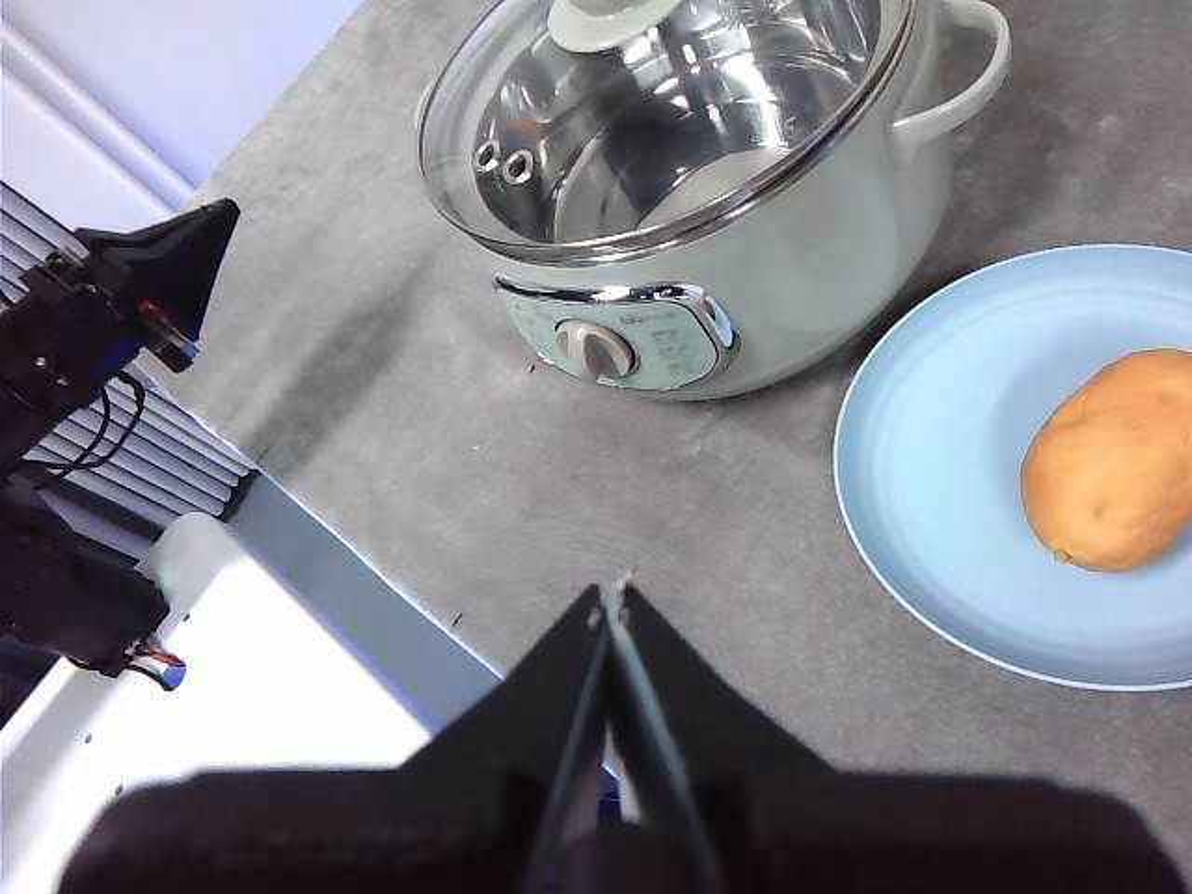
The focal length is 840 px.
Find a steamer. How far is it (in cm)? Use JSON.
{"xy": [745, 243], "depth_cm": 34.2}
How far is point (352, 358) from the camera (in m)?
0.591
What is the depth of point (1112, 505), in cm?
30.6
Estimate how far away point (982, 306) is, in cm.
40.0
